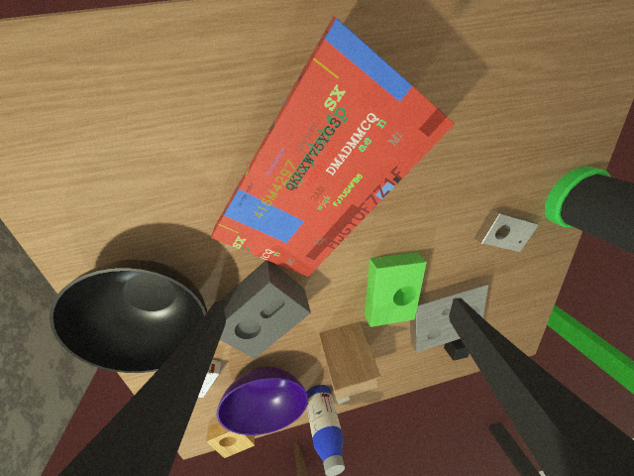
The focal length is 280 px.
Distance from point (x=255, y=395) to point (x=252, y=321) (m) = 0.208
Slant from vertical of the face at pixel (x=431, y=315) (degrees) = 90
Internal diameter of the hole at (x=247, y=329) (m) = 0.032
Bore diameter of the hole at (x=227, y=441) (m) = 0.030
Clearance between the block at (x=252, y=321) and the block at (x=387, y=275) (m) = 0.096
